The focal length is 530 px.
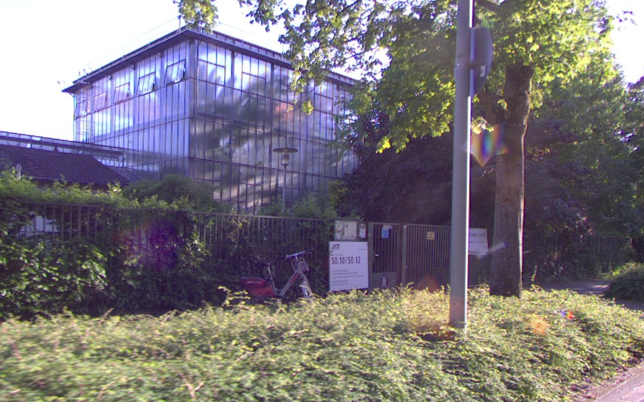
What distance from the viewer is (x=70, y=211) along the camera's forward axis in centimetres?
720

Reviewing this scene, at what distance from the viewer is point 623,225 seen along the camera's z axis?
30.2m

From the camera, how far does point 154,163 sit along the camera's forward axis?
2944 centimetres

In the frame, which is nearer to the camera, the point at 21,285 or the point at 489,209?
the point at 21,285

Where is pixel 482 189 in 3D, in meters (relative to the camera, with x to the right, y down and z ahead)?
(4.70, -0.30, 16.73)

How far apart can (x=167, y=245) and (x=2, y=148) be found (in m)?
22.1

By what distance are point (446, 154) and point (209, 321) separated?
1136 cm

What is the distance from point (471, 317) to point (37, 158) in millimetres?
25708

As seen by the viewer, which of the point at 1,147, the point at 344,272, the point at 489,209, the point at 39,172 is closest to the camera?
the point at 344,272

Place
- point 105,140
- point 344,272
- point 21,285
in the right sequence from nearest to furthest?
point 21,285 → point 344,272 → point 105,140

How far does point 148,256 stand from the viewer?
7837 millimetres

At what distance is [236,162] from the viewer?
97.4ft

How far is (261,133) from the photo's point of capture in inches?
1233

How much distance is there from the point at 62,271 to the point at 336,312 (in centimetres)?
406

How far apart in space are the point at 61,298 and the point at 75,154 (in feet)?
79.2

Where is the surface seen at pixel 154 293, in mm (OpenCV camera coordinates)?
(-2573, 1372, 7837)

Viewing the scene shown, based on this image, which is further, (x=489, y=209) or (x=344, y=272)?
(x=489, y=209)

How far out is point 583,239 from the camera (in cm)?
2239

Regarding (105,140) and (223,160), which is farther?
(105,140)

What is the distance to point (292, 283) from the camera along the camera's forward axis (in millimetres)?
9079

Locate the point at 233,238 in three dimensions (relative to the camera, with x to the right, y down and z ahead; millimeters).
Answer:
(-1536, 629, 9078)

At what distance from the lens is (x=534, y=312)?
6850 mm

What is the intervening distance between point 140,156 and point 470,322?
1094 inches
